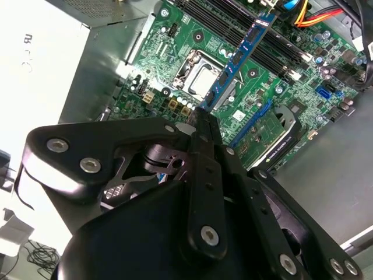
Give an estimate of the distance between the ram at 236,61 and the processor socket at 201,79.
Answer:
approx 10.4 centimeters
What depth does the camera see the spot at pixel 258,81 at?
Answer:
Close to 27.1 centimeters.
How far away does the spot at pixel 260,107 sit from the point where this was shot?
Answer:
28.5 centimeters, roughly.
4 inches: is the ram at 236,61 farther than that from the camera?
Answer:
Yes
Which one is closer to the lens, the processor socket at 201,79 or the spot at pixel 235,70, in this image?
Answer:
The spot at pixel 235,70 is closest.
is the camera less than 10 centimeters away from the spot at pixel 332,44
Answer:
No
